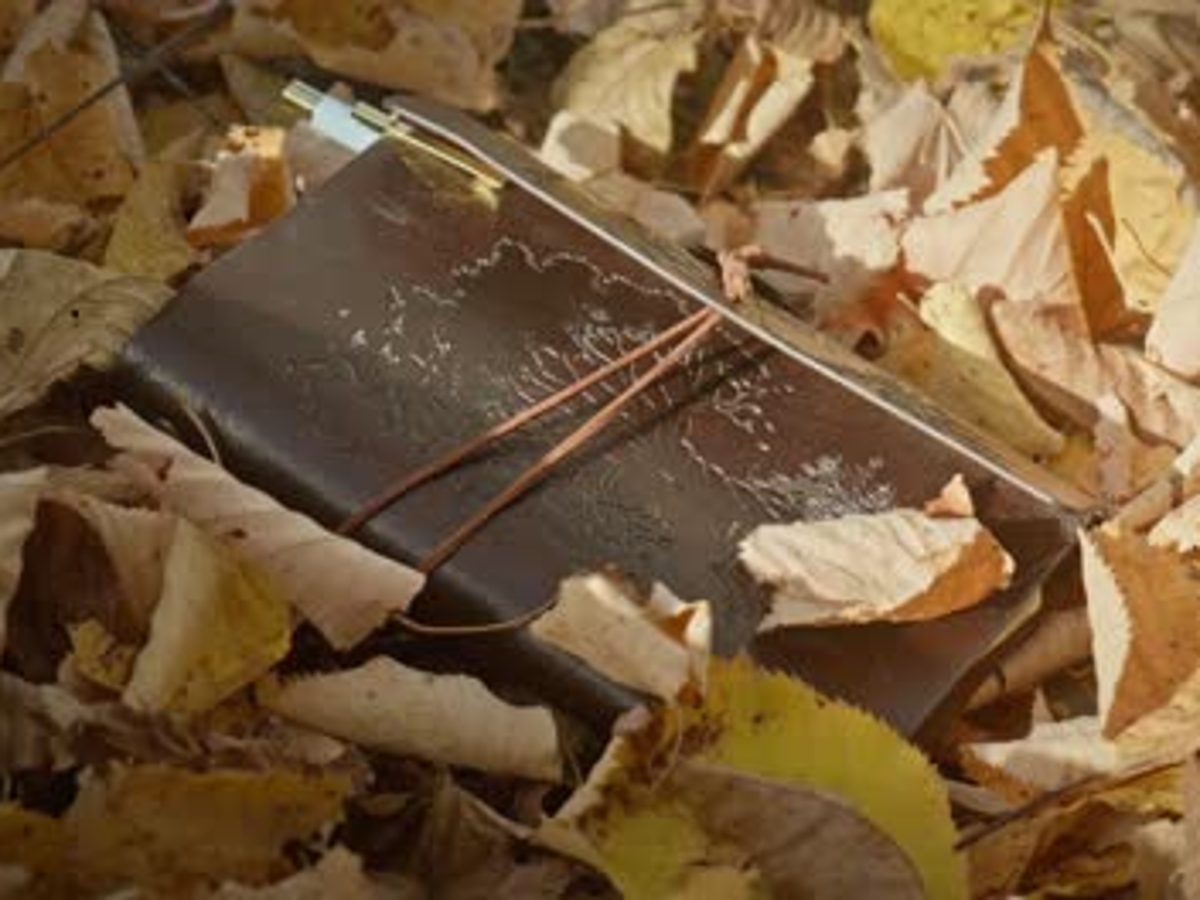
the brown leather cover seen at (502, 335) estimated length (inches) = 8.2
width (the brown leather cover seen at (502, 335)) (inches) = 3.9
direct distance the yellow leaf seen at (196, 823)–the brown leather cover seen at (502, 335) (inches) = 6.0
